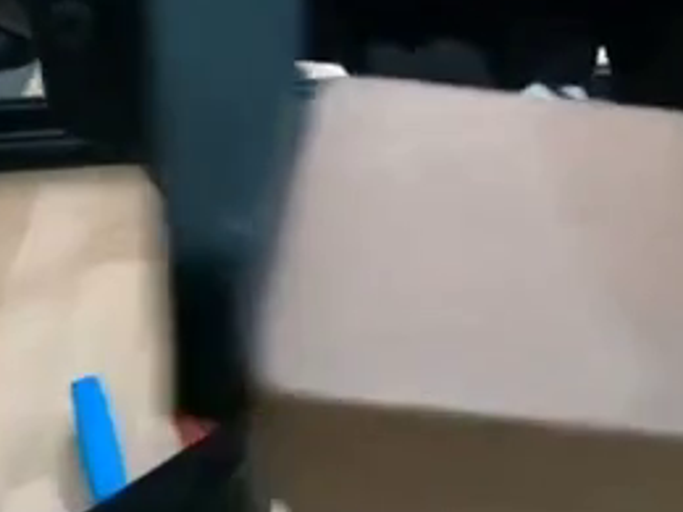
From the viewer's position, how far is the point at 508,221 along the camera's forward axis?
0.063 meters

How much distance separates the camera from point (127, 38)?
104 mm

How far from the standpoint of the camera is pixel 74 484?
0.411 m

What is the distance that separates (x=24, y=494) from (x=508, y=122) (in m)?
0.378

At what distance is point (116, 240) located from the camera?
560 millimetres

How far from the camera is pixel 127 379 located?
462 mm

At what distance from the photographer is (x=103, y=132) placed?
11.2 cm

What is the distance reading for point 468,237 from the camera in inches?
2.47

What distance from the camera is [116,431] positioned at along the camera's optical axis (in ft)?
1.426

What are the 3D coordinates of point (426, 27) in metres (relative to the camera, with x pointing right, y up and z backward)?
(0.012, 0.032, -0.123)

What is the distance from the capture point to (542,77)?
0.418ft

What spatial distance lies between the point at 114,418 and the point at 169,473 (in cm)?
37.4

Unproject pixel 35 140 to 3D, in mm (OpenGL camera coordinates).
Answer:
(-219, 82, -627)

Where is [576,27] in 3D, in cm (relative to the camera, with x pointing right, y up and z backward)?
(3.3, 3.2, -12.0)
